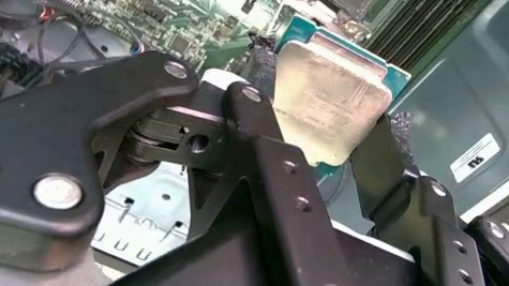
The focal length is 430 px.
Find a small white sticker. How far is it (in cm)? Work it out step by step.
Pixel: (482, 151)
Endpoints: (454, 175), (495, 141)
Size in pixels = √((495 − 454)² + (175 − 141)²) = 53 px
True size ≈ 2.9 cm
Depth = focal length × true size / size in pixels = 430 × 2.9 / 53 = 23.5 cm
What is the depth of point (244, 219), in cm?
7.9
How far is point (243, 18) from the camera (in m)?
0.308
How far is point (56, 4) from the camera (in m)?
0.301
